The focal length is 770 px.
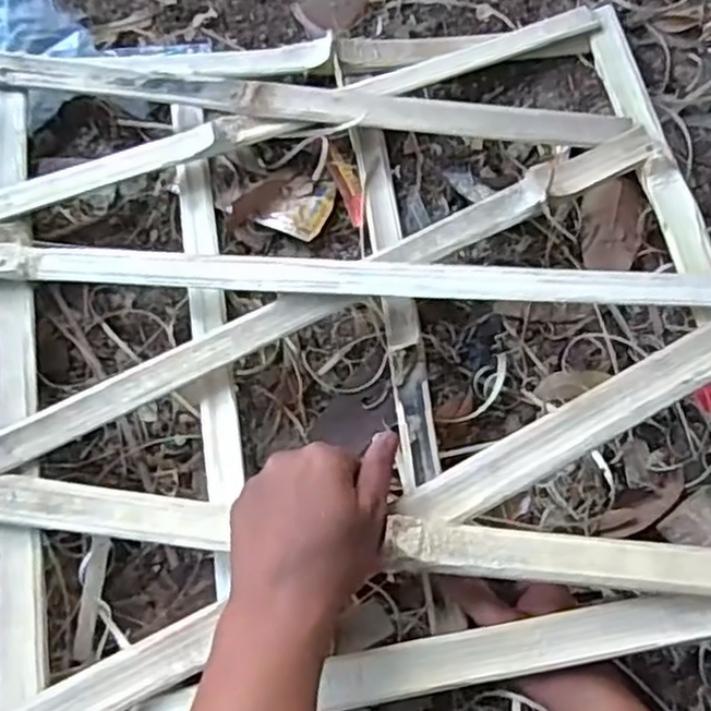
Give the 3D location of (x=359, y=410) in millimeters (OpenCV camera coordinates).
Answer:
(4, 40, 564)

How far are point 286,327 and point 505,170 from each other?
225 millimetres

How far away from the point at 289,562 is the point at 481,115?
370mm

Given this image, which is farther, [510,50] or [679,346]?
[510,50]

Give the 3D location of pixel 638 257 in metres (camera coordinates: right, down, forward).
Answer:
(0.218, -0.075, 0.579)

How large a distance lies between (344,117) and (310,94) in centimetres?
3.4

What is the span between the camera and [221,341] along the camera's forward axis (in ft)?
1.72

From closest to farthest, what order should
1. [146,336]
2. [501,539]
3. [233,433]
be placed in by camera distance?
[501,539], [233,433], [146,336]

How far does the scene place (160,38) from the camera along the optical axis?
0.67m

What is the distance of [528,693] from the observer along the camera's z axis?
0.44m

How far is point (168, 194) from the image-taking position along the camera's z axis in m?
0.62

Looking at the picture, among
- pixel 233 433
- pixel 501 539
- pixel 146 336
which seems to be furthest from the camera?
pixel 146 336

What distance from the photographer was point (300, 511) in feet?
1.35

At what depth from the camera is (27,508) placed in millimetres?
486

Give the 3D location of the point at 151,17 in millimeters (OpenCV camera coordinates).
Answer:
(-179, -298, 682)

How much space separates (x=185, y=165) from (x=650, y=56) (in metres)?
0.40

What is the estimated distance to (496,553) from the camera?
17.06 inches

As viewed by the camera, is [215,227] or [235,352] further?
[215,227]

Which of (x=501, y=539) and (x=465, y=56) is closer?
(x=501, y=539)

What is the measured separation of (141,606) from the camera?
518mm

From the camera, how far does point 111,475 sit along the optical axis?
547mm

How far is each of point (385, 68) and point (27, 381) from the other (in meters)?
0.37

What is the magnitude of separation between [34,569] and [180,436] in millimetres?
126
